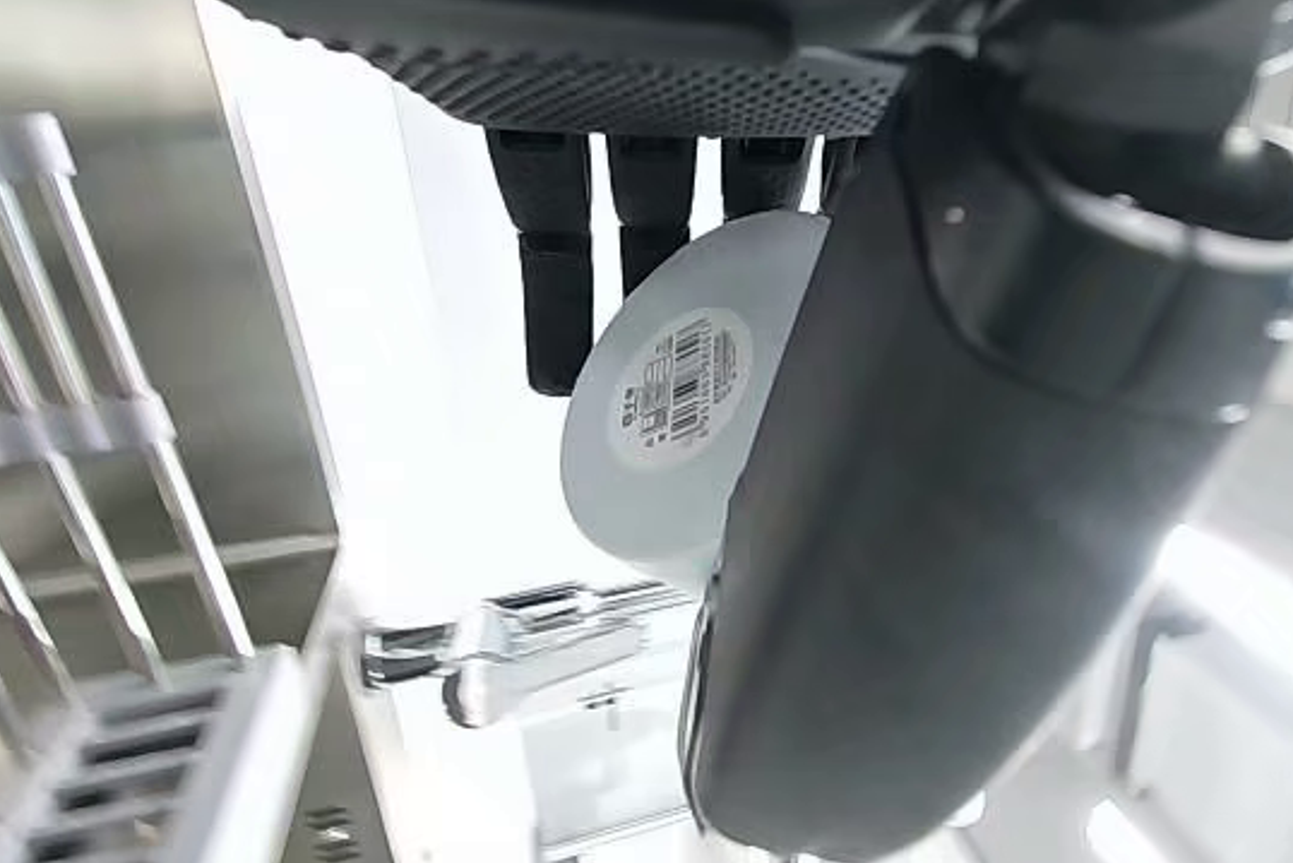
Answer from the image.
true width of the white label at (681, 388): 3.0 cm
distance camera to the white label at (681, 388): 11.4 cm
